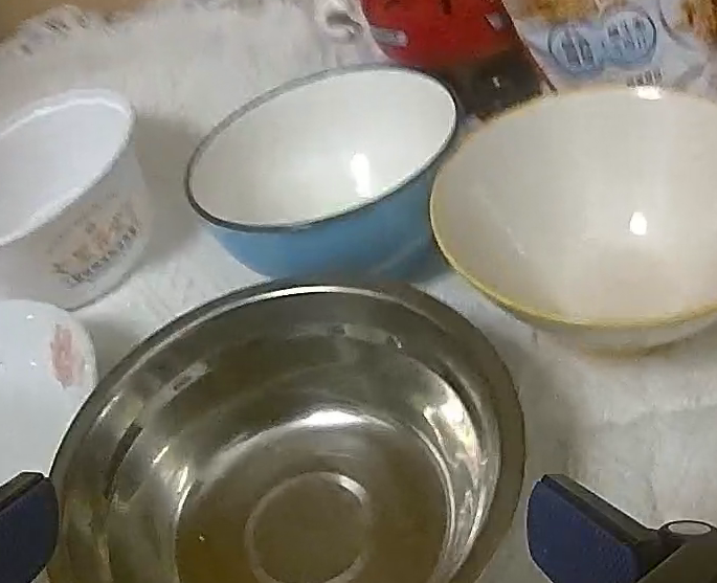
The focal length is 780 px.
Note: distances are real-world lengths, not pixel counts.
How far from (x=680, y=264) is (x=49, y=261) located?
12.43 inches

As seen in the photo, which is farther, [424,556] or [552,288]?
[552,288]

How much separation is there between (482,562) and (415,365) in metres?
0.094

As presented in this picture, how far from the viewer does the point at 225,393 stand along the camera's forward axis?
31.0 centimetres

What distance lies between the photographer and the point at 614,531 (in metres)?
0.105

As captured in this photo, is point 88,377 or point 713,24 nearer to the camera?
point 88,377

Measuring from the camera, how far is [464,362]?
0.269 metres

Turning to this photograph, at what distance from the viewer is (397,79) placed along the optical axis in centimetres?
39.4

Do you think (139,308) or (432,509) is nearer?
(432,509)

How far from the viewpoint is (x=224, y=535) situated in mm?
293

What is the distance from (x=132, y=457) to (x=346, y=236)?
0.407ft

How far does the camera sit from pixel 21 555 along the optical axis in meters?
0.102

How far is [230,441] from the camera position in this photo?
1.025 feet

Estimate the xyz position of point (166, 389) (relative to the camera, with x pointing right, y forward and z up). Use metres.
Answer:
(-0.075, 0.302, -0.039)

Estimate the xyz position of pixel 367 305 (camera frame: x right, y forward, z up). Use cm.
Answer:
(0.4, 29.5, -0.5)

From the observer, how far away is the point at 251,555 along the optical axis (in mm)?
287

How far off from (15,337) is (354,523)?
0.714ft

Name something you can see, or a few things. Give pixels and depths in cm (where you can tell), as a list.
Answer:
- steel bowl (290, 501): 29.9 cm
- blue bowl (321, 176): 41.7 cm
- cream bowl (613, 218): 34.3 cm
- white cup-shaped bowl (38, 209)
